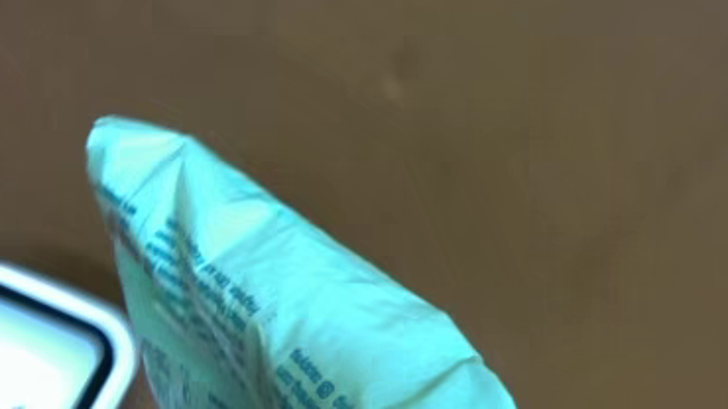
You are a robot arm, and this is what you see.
Operator: How far off is pixel (x=54, y=81) from whoever took this picture, in m? Number only.
Robot: 0.255
Operator: Estimate the real-world distance between pixel (x=441, y=193) and pixel (x=117, y=2). I need it in m. Number only.
Robot: 0.129
Operator: At what distance from the camera does pixel (x=614, y=295) appear, in m? Number only.
Robot: 0.252
